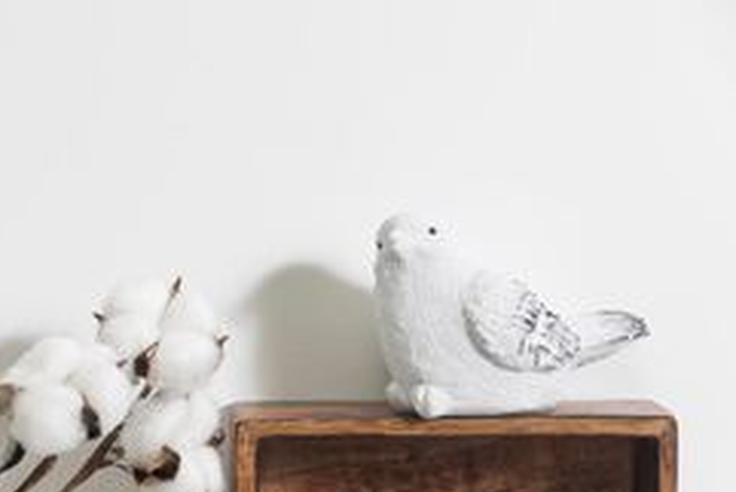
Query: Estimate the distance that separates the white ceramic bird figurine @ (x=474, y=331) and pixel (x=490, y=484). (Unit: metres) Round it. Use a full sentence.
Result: As the crow flies, the white ceramic bird figurine @ (x=474, y=331) to pixel (x=490, y=484) is 0.1 m.
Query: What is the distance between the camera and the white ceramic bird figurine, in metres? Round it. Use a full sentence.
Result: The white ceramic bird figurine appears at a camera distance of 1.5 m.
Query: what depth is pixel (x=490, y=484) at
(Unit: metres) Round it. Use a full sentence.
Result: From where the picture was taken, pixel (x=490, y=484) is about 1.6 m away.
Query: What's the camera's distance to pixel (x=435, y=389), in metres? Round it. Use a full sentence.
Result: From the lens, pixel (x=435, y=389) is about 1.5 m away.
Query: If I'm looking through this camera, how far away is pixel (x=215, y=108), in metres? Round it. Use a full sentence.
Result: The photo places pixel (x=215, y=108) at a depth of 1.6 m.
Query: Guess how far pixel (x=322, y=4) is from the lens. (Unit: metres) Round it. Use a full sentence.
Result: Measured from the camera, pixel (x=322, y=4) is 1.6 m away.
